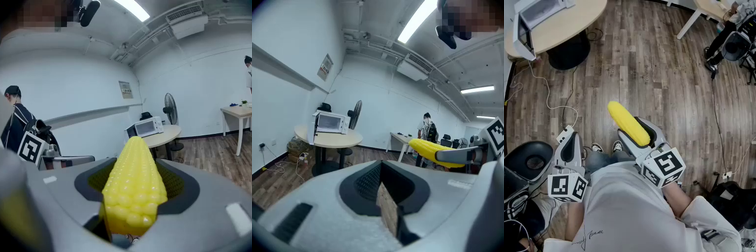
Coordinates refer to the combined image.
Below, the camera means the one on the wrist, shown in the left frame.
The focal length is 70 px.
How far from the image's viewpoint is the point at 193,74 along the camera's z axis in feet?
3.83

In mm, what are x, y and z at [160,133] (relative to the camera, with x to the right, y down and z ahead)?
(522, 120, 1041)

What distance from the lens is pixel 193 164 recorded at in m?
0.91

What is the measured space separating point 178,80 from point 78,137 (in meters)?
2.76

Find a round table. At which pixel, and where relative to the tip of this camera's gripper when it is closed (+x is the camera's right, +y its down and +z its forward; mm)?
(168, 134), offset (572, 67, 792)

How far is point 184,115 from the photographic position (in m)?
1.66

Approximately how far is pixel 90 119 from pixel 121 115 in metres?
0.82

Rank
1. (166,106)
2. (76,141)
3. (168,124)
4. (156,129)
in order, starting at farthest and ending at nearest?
1. (168,124)
2. (166,106)
3. (76,141)
4. (156,129)

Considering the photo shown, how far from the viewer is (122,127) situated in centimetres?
200.9

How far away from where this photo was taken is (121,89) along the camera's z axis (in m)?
1.99

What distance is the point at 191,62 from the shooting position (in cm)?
107.2

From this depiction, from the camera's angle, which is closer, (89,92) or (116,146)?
(89,92)

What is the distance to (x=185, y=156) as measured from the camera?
3.944 ft

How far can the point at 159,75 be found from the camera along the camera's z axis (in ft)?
6.06

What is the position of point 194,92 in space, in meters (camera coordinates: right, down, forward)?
(1.720, -0.871, 1.314)

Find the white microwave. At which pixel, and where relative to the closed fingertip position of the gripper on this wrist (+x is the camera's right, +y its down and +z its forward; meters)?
(146, 127), offset (0.336, -0.019, 1.086)

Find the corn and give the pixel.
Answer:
(133, 191)

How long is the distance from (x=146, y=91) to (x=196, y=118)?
69.57 inches

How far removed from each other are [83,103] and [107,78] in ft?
3.02

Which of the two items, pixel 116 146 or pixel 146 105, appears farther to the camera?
pixel 146 105
